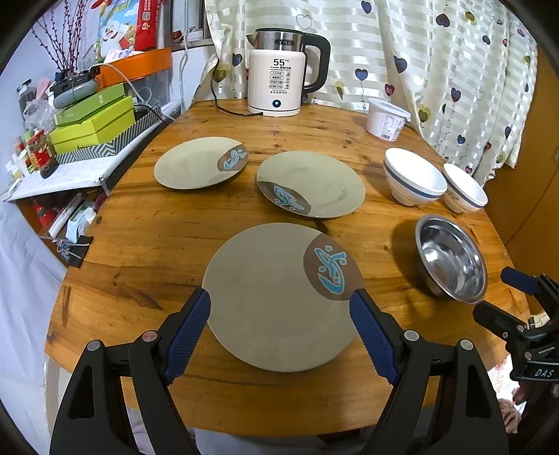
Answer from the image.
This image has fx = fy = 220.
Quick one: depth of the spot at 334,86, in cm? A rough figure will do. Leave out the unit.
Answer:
57
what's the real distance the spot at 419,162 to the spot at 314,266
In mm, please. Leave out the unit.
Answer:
269
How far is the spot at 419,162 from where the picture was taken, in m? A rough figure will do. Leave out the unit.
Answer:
0.29
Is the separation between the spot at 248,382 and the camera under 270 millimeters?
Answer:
yes
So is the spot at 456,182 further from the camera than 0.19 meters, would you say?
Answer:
yes
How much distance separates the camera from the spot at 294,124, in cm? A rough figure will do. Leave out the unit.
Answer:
46
